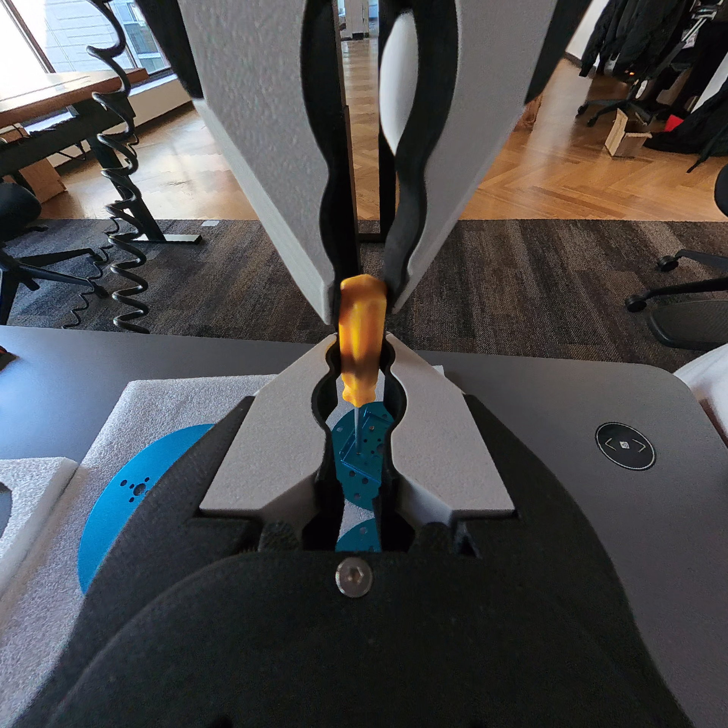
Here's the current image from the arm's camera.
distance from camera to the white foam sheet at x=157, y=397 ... 26.1 cm.
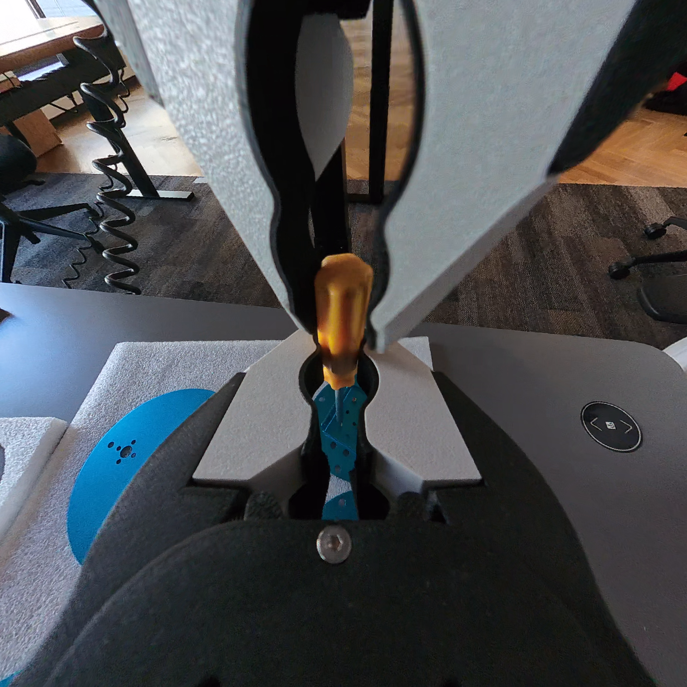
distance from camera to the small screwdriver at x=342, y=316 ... 8.8 cm.
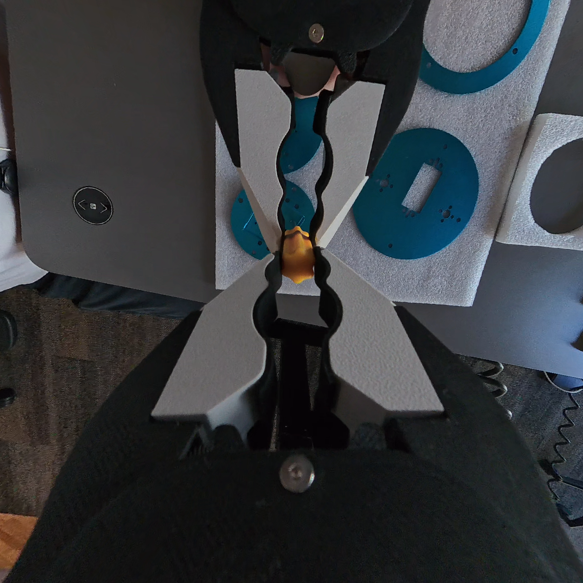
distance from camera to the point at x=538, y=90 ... 22.9 cm.
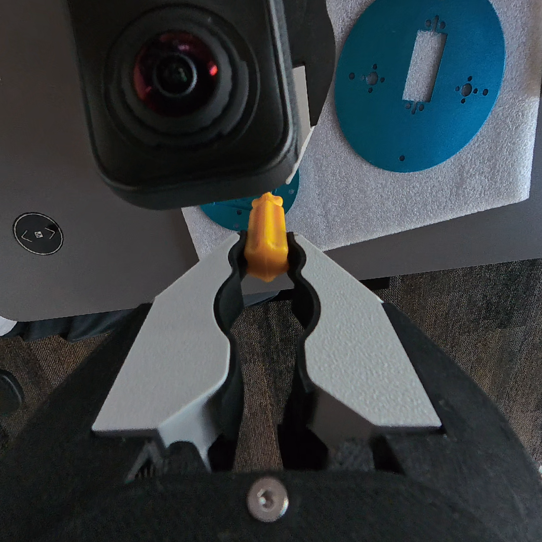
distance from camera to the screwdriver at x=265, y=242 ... 12.0 cm.
